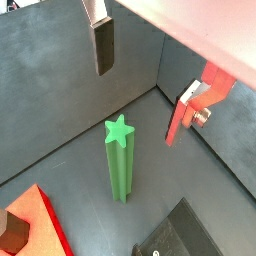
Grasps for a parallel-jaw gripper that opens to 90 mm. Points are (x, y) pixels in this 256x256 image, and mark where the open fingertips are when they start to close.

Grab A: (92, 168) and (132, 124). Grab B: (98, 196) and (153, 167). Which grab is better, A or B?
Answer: A

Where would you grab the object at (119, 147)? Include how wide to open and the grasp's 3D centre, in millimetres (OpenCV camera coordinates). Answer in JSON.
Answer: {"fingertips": [[98, 150], [142, 147]], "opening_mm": 55, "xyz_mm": [-5, 19, 198]}

